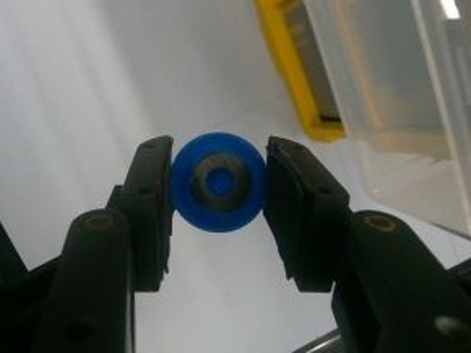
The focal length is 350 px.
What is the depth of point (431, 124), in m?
0.211
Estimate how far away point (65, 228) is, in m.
0.352
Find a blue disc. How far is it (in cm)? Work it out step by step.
Location: (218, 166)
Edge pixels: (172, 182), (265, 182)
Span in the image = 265 - 172 = 93 px
Actual span ≈ 2.4 cm
Distance from the camera = focal length × actual span / span in the image = 350 × 2.4 / 93 = 9.0 cm
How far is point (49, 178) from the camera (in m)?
0.341
